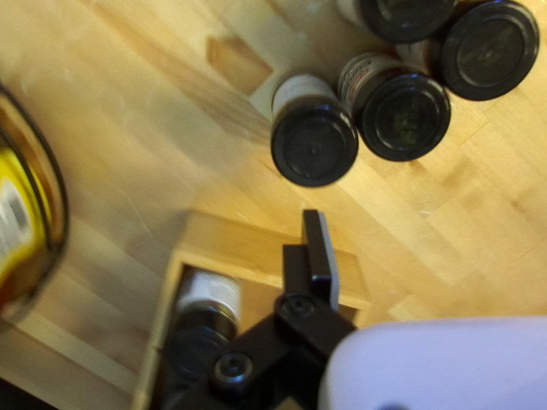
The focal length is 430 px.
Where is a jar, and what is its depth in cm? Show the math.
Position in the image: (395, 98)
Endpoints: (356, 123), (436, 81)
Size in pixels = √((436 - 356)² + (123 - 81)²) = 90 px
Real size ≈ 4.1 cm
Distance from the camera = focal length × real size / size in pixels = 430 × 4.1 / 90 = 19.6 cm
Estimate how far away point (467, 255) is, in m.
0.37
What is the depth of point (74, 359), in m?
0.43
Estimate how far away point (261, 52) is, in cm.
29.8
